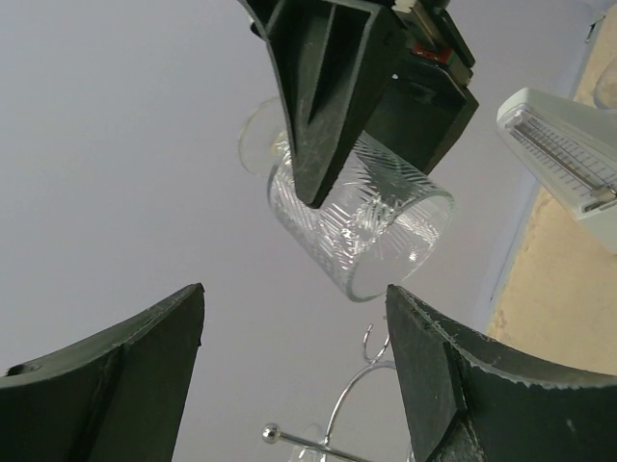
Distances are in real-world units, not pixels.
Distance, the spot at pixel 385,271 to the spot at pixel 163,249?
0.396 metres
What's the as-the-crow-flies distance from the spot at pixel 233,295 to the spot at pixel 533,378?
0.492 metres
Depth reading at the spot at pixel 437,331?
0.096 metres
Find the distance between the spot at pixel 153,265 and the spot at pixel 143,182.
0.112 metres
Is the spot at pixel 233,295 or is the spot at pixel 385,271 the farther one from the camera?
the spot at pixel 233,295
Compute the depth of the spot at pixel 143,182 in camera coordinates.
0.500 metres
